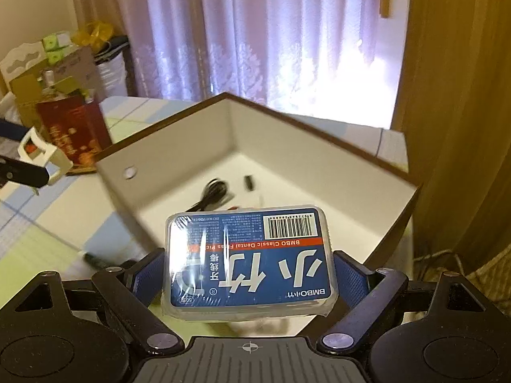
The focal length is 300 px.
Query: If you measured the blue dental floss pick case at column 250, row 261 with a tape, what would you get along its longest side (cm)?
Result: It comes to about 7.1 centimeters.
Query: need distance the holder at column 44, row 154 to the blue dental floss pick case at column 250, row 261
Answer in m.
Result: About 0.220 meters apart.
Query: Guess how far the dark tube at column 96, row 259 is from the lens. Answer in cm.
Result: Somewhere near 37.5 centimeters.
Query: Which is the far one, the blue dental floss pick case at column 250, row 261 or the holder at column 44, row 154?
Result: The holder.
